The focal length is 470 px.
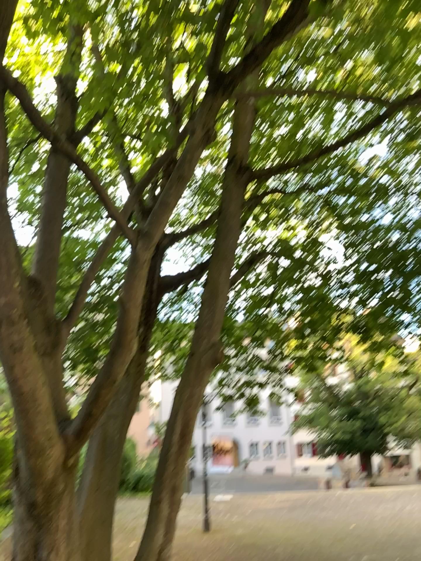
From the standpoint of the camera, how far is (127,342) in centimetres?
287

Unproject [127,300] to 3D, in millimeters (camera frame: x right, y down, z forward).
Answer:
(-500, 156, 2844)

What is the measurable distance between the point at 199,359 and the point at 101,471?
1113 mm

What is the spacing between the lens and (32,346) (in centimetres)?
270

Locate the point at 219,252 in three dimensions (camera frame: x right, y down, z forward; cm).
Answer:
(8, -19, 398)

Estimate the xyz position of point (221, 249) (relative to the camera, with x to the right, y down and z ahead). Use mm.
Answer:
(101, -210, 3982)

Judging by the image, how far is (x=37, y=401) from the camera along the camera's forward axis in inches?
112

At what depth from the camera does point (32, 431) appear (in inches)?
117

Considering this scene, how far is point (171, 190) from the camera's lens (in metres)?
2.77

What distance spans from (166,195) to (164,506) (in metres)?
2.41

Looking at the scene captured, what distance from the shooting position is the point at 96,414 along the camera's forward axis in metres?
3.09

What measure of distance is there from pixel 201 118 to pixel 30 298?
1439 mm

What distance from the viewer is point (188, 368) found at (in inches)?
149

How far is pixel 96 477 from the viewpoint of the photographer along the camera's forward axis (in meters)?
3.48

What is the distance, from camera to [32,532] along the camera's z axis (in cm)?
326
